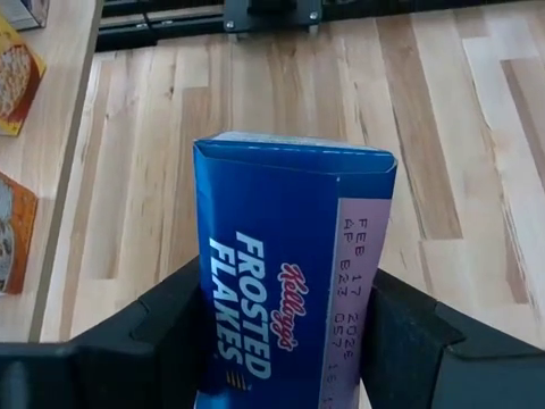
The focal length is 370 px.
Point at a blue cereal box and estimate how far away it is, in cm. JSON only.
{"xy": [295, 192], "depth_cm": 7.4}
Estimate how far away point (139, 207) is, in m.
0.422
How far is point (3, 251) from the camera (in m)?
0.229
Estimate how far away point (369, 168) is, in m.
0.074
